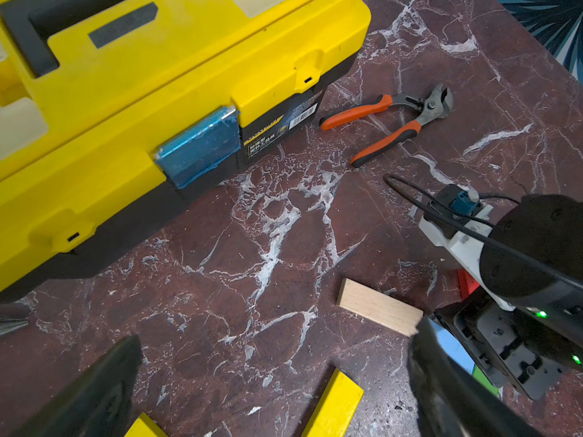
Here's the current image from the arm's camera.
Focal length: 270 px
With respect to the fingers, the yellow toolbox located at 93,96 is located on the left.
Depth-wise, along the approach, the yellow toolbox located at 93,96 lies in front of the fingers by 11 cm.
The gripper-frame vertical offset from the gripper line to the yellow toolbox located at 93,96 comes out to 6 cm up.
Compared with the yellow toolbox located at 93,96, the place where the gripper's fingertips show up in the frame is lower.
